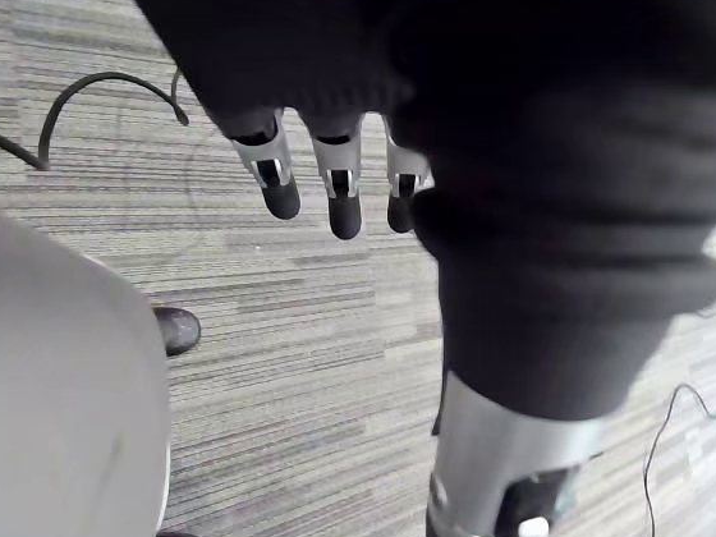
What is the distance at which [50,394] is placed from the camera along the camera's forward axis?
0.416 feet

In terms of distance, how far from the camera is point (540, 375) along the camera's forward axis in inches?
2.50

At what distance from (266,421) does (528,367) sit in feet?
1.803

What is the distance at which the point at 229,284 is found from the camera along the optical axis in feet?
1.801

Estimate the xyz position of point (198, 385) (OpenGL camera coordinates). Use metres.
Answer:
(-0.207, -0.154, -0.523)

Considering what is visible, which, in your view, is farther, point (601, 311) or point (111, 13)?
point (111, 13)

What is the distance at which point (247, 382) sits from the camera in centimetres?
54.7

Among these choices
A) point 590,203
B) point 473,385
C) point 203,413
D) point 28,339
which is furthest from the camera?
point 203,413

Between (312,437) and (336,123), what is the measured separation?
0.542 meters

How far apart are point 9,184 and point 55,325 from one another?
1.594ft

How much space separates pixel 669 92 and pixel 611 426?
105.3 cm

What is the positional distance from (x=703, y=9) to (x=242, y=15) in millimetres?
63

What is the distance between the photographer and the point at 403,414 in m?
0.636

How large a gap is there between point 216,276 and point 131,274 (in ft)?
0.334

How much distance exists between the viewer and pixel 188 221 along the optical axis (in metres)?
0.567

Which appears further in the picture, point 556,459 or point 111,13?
point 111,13

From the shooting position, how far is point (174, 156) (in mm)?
574

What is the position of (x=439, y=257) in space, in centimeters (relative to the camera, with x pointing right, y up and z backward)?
(1.5, 0.2, -6.8)

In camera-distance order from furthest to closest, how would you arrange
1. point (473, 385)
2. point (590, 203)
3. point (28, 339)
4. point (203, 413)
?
point (203, 413) > point (28, 339) > point (473, 385) > point (590, 203)

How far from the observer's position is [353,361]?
611mm

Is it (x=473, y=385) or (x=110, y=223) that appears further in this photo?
(x=110, y=223)

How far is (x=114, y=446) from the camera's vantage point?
13.7 cm

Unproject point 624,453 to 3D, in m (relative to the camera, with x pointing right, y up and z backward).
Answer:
(0.634, -0.439, -0.865)
